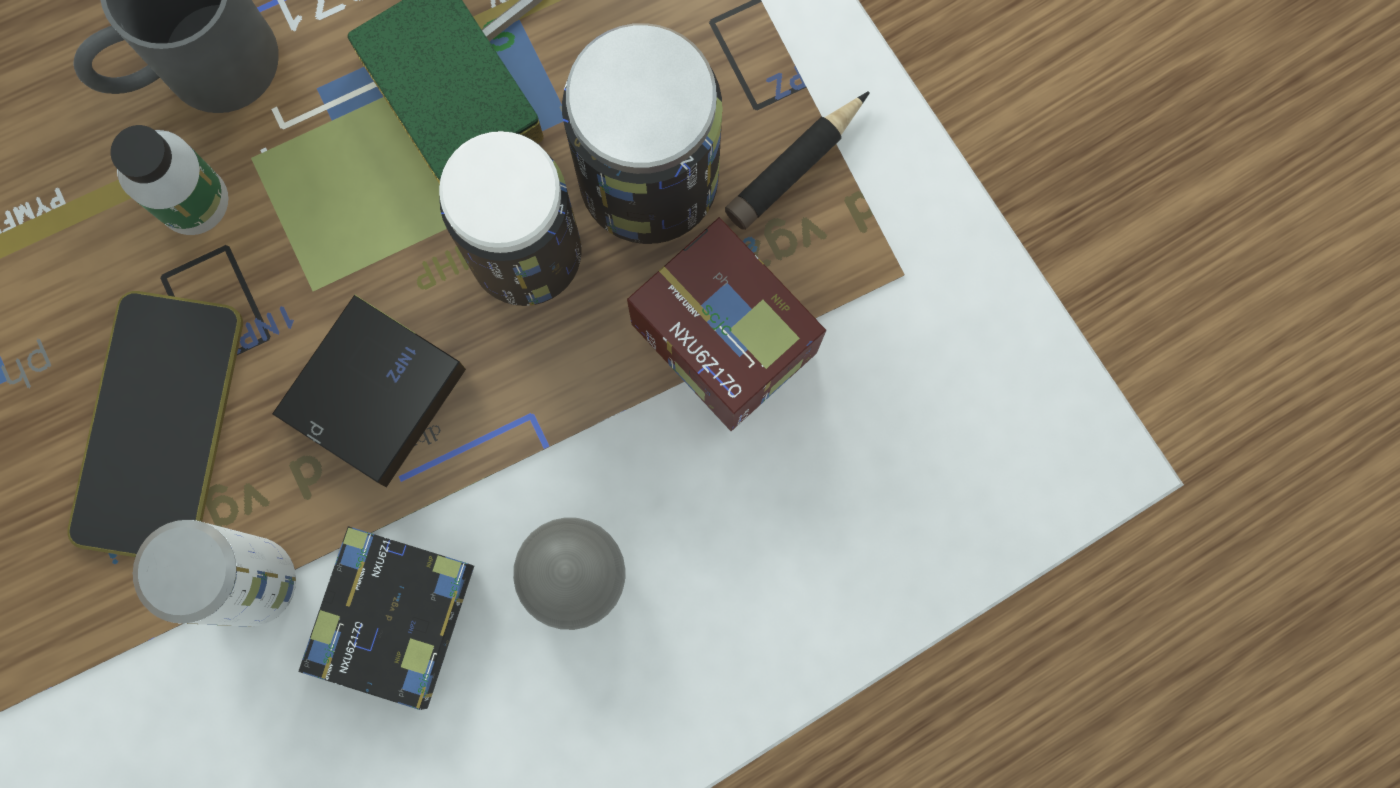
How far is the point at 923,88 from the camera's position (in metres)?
1.838

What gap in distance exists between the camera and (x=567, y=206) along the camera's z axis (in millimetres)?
867

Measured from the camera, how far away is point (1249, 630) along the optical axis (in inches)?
68.57

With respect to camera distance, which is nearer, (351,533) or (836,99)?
(351,533)

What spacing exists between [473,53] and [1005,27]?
1.041m

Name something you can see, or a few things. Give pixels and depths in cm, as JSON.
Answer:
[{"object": "bottle", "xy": [169, 179], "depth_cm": 90.4}, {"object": "phone", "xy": [154, 420], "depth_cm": 95.5}]

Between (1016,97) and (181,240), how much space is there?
3.684 feet

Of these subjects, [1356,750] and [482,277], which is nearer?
[482,277]

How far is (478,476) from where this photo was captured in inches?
37.74

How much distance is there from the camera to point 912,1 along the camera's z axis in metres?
1.854

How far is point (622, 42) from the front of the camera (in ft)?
2.760

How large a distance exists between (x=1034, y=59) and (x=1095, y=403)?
3.180 ft

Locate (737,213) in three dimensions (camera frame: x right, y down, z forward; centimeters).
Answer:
(2.3, -10.9, 96.6)

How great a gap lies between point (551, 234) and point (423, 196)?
161mm

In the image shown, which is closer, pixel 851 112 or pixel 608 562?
pixel 608 562

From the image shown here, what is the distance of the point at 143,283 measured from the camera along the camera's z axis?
97.6cm

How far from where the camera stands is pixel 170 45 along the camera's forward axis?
88.8 centimetres

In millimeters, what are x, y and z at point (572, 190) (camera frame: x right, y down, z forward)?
(-79, -126, 987)
